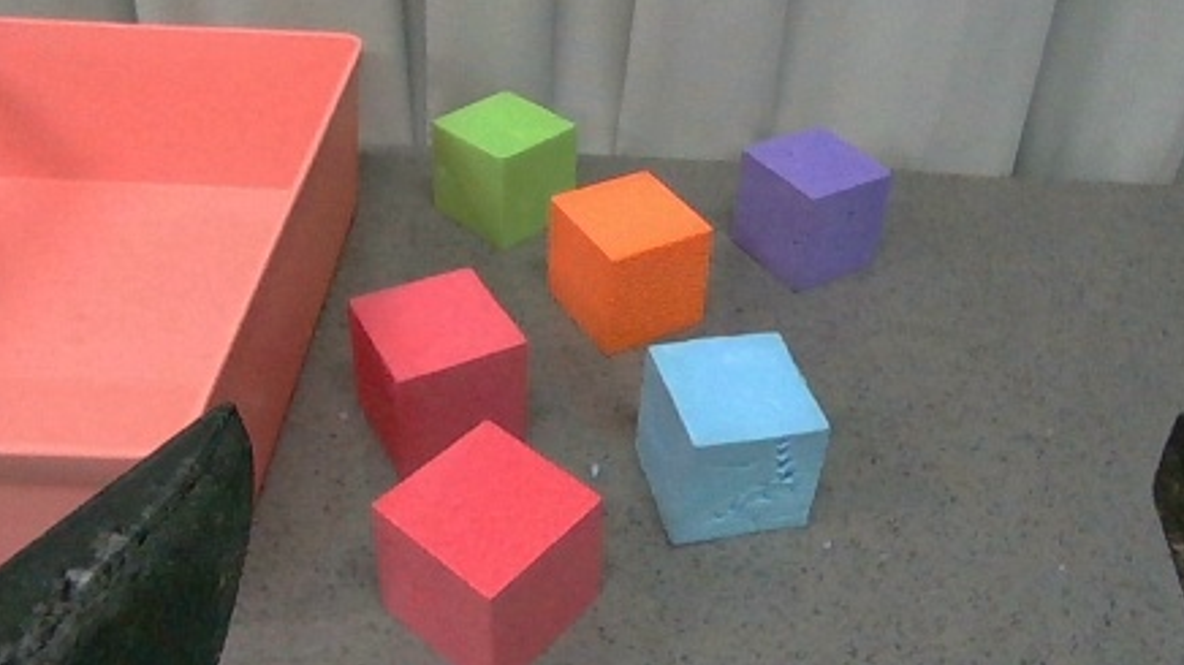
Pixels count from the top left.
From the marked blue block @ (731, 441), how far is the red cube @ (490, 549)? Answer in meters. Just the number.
0.106
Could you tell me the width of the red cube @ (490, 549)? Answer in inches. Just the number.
3.3
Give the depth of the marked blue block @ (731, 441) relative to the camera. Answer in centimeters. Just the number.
42.1
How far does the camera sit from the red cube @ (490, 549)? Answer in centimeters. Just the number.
37.1
